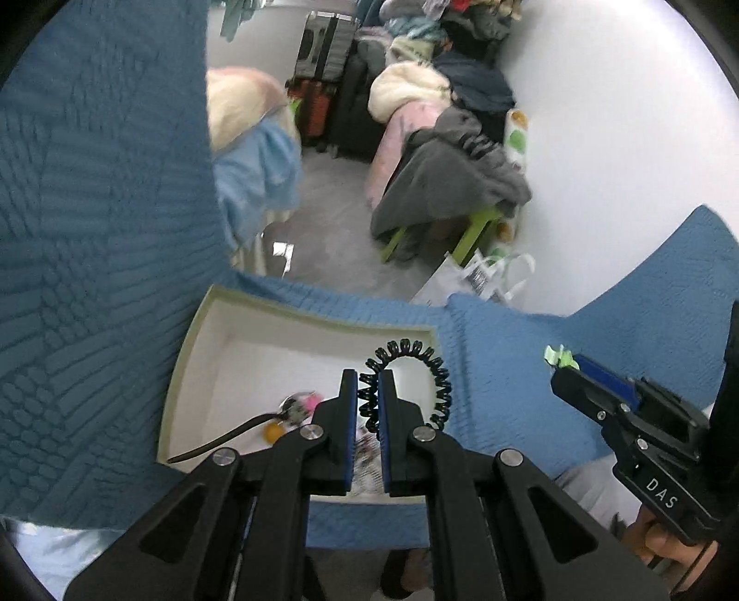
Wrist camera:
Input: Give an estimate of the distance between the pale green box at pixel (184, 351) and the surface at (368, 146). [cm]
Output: 147.8cm or so.
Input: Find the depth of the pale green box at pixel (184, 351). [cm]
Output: Close to 20.9cm.
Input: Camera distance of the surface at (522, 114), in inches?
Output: 31.6in, roughly.
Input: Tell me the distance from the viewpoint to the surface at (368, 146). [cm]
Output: Depth: 137.2cm.
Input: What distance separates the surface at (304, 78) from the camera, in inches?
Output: Somewhere near 42.7in.
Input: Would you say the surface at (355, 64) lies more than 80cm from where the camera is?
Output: yes
